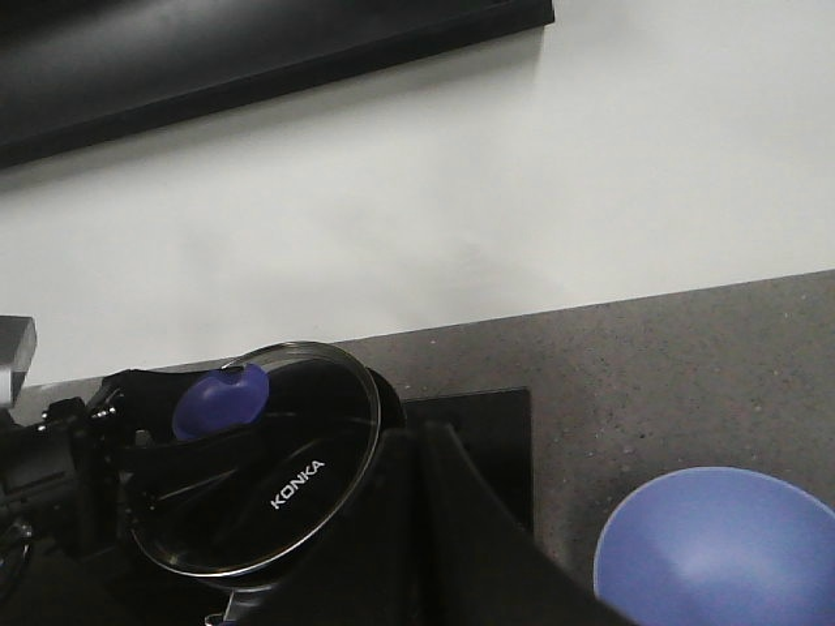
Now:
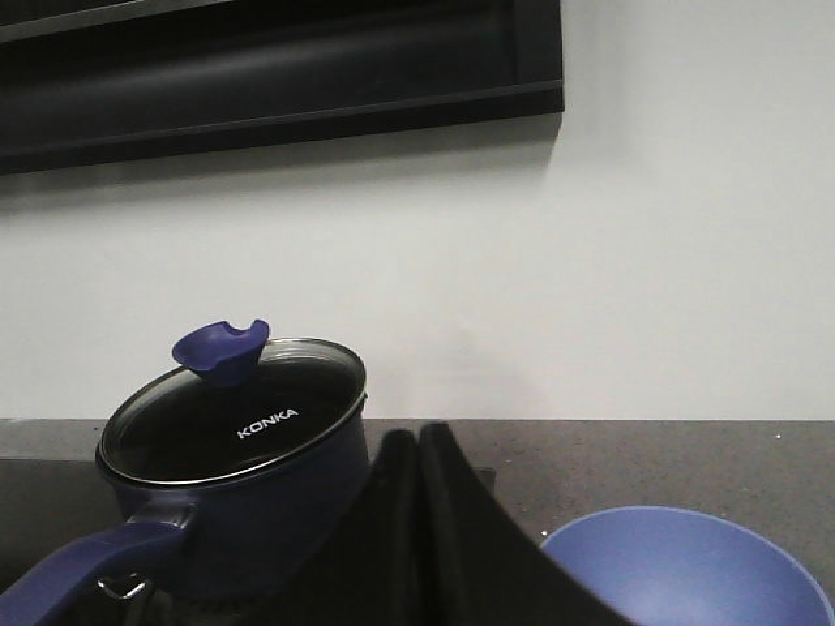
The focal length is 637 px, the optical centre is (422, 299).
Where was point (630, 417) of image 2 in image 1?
[651, 291]
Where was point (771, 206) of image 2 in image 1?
[802, 64]
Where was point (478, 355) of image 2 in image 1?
[489, 263]
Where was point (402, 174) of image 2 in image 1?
[370, 98]
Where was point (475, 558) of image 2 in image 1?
on the gripper
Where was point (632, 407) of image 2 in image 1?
[652, 282]
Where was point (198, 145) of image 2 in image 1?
[128, 126]
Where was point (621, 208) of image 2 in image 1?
[629, 94]
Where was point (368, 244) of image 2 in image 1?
[349, 179]
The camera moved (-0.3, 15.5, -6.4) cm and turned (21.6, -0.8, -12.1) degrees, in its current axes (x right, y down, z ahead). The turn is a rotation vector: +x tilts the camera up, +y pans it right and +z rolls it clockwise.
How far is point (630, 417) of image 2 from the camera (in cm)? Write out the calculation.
Same point in image 1: (651, 291)
Lens distortion: small
With the camera's turn undone = (651, 291) rotated by (-21.6, 0.8, 12.1) degrees = (651, 597)
Shift in y = 597 - 417 = 180 px
Pixels from centre = 597 - 299 = 298 px
Depth = (focal length · move down - pixels from centre · move ahead) / shift = (637 · 15.5 - 298 · (-6.4)) / 180 = (9873.5 - (-1907.2)) / 180 = 11780.7 / 180 = 65.4 cm
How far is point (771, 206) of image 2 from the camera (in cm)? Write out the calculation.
Same point in image 1: (802, 64)
Lens distortion: small
With the camera's turn undone = (802, 64) rotated by (-21.6, 0.8, 12.1) degrees = (813, 393)
Shift in y = 393 - 206 = 187 px
Pixels from centre = 393 - 299 = 94 px
Depth = (focal length · move down - pixels from centre · move ahead) / shift = (637 · 15.5 - 94 · (-6.4)) / 187 = (9873.5 - (-601.6)) / 187 = 10475.1 / 187 = 56.0 cm
